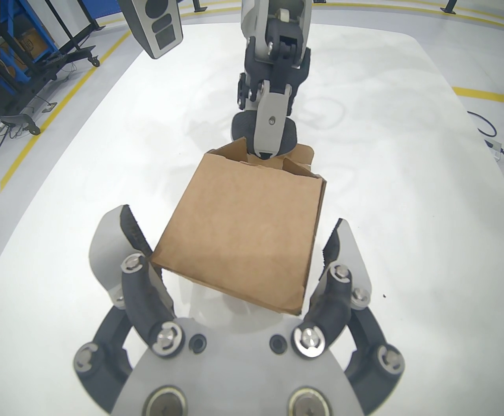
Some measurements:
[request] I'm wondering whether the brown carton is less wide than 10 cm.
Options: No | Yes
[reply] Yes
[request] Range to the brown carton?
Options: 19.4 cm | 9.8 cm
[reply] 9.8 cm
